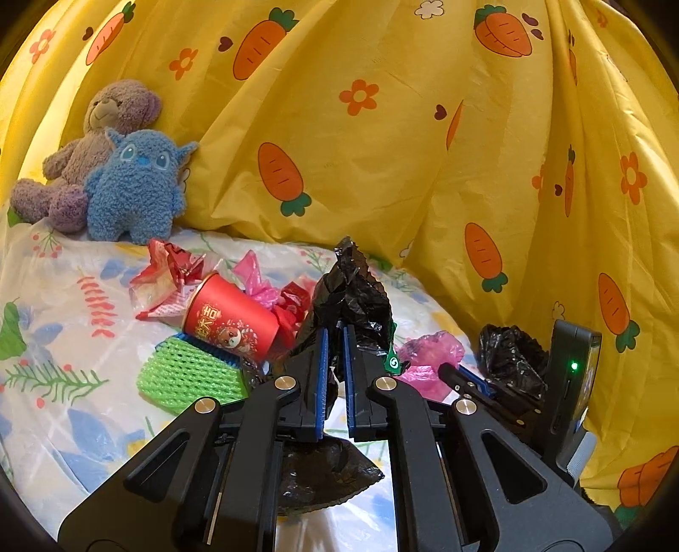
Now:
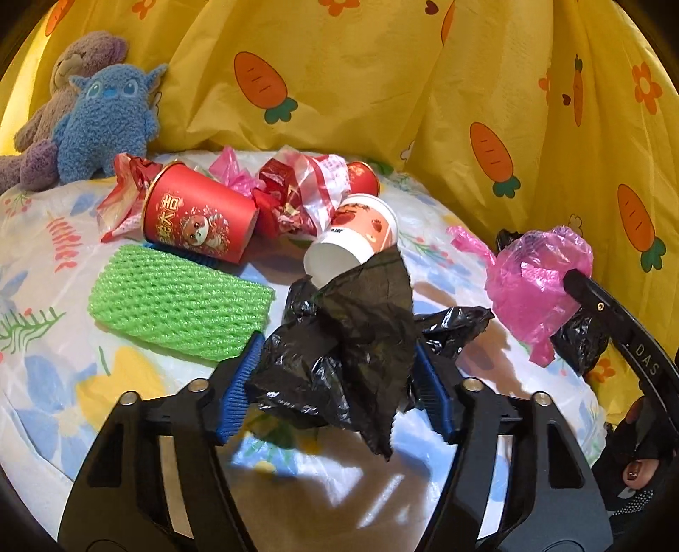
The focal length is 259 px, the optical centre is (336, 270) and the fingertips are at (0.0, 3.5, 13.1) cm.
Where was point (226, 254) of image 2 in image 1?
[253, 358]
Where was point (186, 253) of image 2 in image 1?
[219, 352]
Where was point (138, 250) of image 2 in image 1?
[183, 346]
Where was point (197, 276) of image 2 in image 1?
[235, 380]
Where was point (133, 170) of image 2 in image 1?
[170, 262]
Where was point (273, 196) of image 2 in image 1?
[290, 310]
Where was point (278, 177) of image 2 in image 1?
[296, 297]
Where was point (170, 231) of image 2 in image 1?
[207, 334]
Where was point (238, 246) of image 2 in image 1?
[262, 354]
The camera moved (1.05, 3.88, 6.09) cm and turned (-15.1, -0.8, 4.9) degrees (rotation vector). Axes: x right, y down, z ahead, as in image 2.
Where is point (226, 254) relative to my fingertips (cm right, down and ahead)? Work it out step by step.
Same point in image 1: (253, 358)
Lens distortion: small
With the camera's turn undone = (253, 358) rotated by (15.1, 0.8, -4.9) degrees = (266, 293)
Shift in x = 266 - 226 = 40 px
Pixels from centre = 266 - 336 = -70 px
Depth = (focal length * move right - pixels from centre * move ahead) / shift = (259 * 1.05 - (-70) * 6.09) / 40 = (271.95 - (-426.3)) / 40 = 698.25 / 40 = 17.5 cm
Right of the camera ~ -7.8 cm
Down from the camera ~ -1.1 cm
Offset = (right, down, depth) - fingertips = (-7.8, -1.1, 17.5) - (0.0, 3.5, 13.1) = (-7.8, -4.6, 4.4) cm
Between the fingers? no
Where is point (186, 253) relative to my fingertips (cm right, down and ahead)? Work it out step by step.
Same point in image 1: (219, 352)
Lens distortion: too large to triangulate
Depth by eye ~ 18.5 cm
Right of the camera ~ -12.1 cm
Down from the camera ~ -1.4 cm
Offset = (right, down, depth) - fingertips = (-12.1, -1.4, 18.5) - (0.0, 3.5, 13.1) = (-12.1, -4.9, 5.4) cm
Between the fingers? no
